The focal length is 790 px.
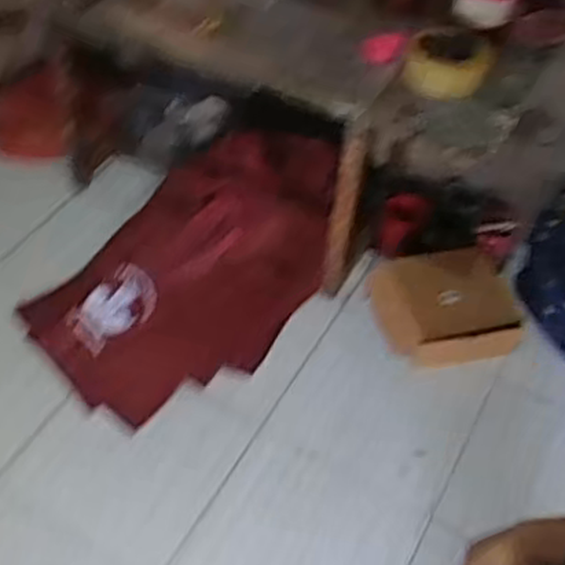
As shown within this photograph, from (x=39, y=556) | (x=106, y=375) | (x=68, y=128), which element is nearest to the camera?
(x=39, y=556)

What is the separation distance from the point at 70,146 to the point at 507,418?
4.283 ft

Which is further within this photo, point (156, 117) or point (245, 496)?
point (156, 117)

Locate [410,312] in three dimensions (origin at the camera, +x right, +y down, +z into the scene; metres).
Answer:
(0.298, 0.071, 1.837)

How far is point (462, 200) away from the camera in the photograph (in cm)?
200.3

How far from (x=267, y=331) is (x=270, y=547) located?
0.55 metres

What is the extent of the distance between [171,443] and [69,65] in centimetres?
94.3

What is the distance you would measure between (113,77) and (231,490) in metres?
1.03

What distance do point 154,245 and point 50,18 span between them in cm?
56.3

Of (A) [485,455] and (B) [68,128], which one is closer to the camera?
(A) [485,455]

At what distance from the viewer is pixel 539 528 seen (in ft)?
2.17

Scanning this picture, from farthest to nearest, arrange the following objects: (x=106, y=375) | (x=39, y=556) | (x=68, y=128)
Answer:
(x=68, y=128)
(x=106, y=375)
(x=39, y=556)

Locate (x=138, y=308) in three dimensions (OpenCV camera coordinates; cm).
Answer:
(-33.7, 6.1, 182.8)

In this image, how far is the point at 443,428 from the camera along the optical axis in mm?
1727

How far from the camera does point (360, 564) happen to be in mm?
1570

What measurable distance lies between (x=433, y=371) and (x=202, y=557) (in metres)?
0.65

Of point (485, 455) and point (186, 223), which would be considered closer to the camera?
point (485, 455)

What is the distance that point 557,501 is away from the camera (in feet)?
5.33

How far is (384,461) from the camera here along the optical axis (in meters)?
1.71

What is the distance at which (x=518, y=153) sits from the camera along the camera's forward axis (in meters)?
1.91

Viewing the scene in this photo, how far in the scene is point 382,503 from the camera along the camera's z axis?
1.65 meters

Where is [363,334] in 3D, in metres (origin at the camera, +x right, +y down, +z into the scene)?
(0.187, 0.121, 1.821)

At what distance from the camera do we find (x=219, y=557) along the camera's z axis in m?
1.56
